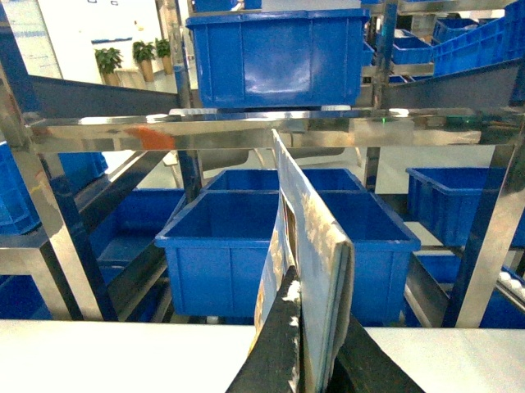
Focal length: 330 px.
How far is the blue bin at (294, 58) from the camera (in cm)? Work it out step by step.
Physical size: about 31.8 cm
Edge pixels: (197, 62), (360, 56)
Apparent size = sqrt((360 - 197)^2 + (62 - 56)^2) = 163 px
Depth = focal length * physical size / apparent size = 330 * 31.8 / 163 = 64.4 cm
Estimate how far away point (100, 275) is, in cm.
58.5
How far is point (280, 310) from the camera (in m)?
0.076
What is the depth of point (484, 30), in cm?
73.5
